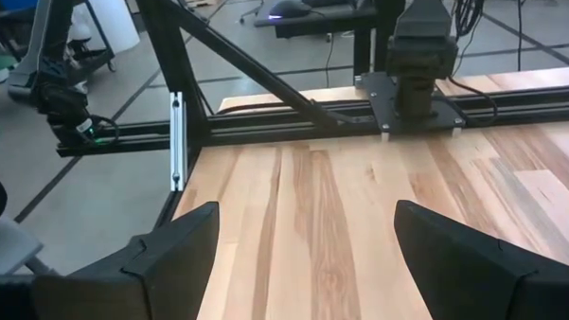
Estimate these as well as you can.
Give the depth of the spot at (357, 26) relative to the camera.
roughly 34.8 inches
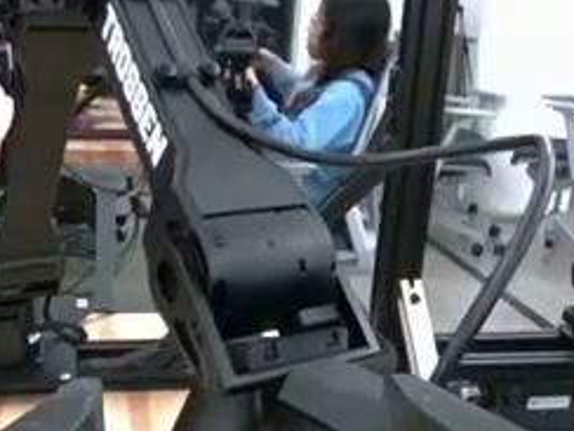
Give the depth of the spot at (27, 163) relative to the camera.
roughly 21.6 inches
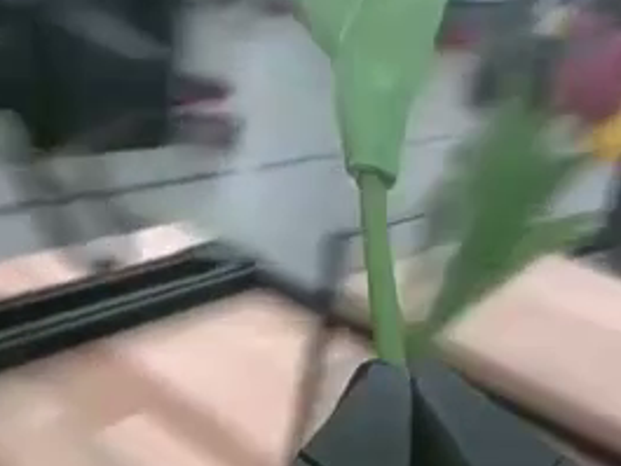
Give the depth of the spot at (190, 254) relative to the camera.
roughly 30.8 inches
